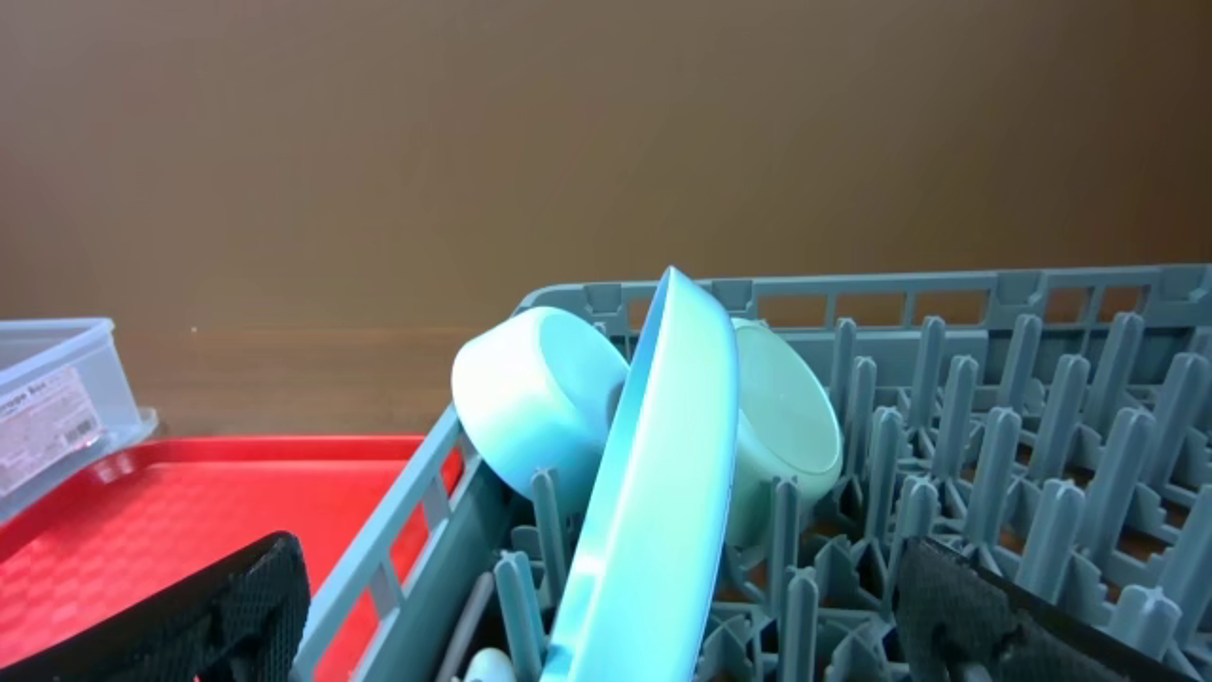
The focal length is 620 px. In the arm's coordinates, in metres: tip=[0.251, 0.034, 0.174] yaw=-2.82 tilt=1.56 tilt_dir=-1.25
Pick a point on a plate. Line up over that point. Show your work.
Plate: pixel (661, 455)
Where the gripper would land: (604, 608)
Offset right in the image ~ 0.011 m
Offset up in the image ~ 0.025 m
Image right, in the arm's axes = (cos(yaw), sin(yaw)) = (cos(-2.82), sin(-2.82)) = (-0.949, -0.316)
Image up, in the arm's axes = (-sin(yaw), cos(yaw)) = (0.316, -0.949)
Move = offset right * image right + offset up * image up = 0.011 * (-0.949, -0.316) + 0.025 * (0.316, -0.949) = (-0.003, -0.027) m
Target = tip + move = (0.251, 0.034) + (-0.003, -0.027) = (0.248, 0.007) m
Distance to move = sqrt((-0.003)**2 + (-0.027)**2) = 0.027 m
Lined up to begin with (within 0.02 m)? 0.027 >= 0.02, so no
